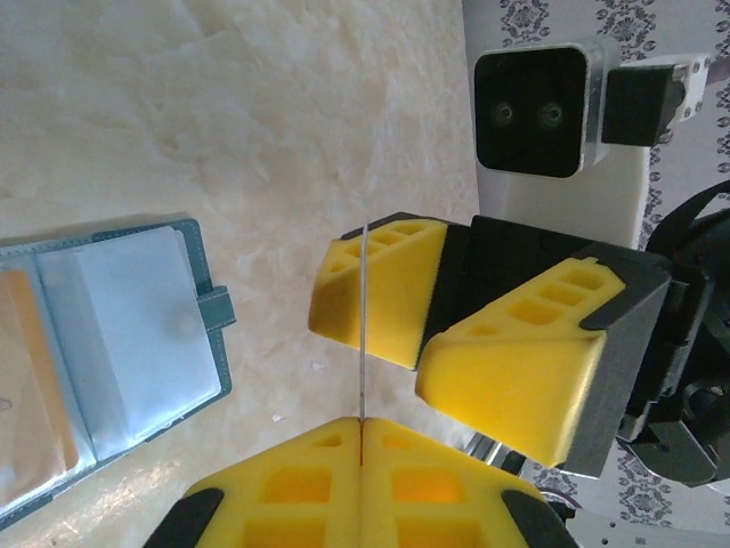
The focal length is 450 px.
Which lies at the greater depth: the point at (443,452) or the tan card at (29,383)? In this photo, of the point at (443,452) and the tan card at (29,383), the more distant one is the tan card at (29,383).
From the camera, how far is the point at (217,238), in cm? Seen from the camera, the point at (217,238) lies at a depth of 26.5 centimetres.
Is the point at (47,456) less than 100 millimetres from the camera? no
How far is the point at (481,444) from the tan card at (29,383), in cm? As the crow flies, the point at (481,444) to the tan card at (29,383) is 56.5 centimetres.
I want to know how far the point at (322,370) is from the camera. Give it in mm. The point at (322,370) sits 345 millimetres from the camera.
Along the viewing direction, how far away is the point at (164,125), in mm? Relative to the camera, the point at (164,125) sits at a depth of 238 millimetres.
